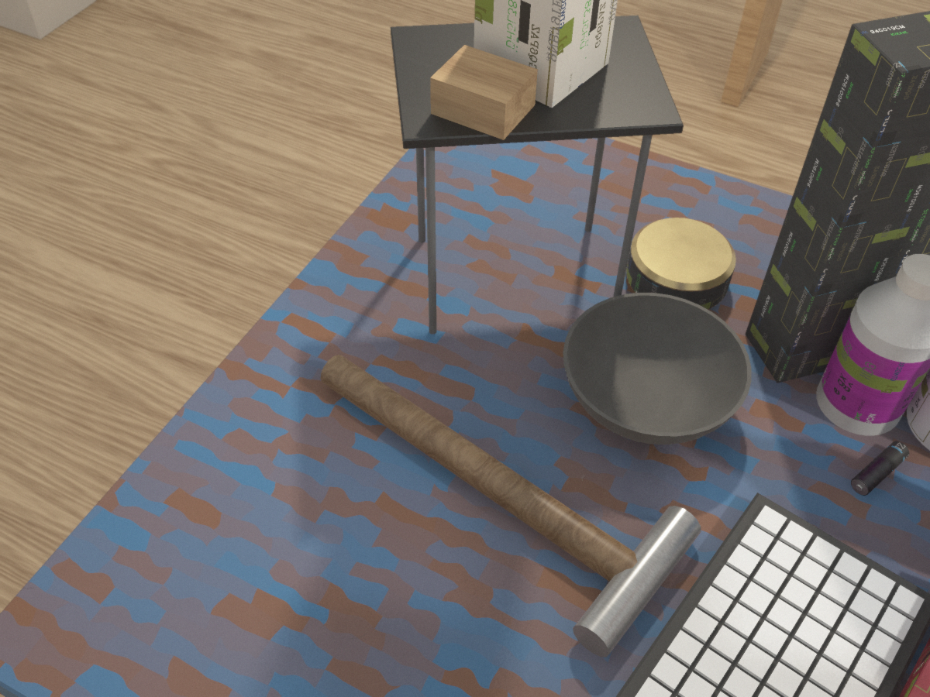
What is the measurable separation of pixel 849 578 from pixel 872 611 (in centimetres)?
2.4

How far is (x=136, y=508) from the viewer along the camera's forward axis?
0.683 meters

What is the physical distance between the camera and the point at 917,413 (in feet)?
2.360

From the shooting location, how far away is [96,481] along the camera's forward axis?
1.402 m

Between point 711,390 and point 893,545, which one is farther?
point 711,390

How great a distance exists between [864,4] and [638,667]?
6.861 feet

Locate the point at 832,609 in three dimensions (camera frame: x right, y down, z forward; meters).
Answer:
(0.231, 0.163, 0.624)

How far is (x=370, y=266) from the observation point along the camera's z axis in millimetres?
840

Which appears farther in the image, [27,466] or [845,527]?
[27,466]

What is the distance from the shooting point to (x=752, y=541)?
654 mm

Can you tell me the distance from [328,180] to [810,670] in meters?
1.410

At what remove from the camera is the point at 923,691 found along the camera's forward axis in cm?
56.7

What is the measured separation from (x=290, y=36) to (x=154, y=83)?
31.1 centimetres

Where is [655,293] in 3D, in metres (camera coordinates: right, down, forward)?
(0.146, -0.042, 0.761)

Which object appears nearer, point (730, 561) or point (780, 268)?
point (730, 561)

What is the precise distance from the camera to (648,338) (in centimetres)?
77.2

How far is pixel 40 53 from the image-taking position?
208.8 centimetres
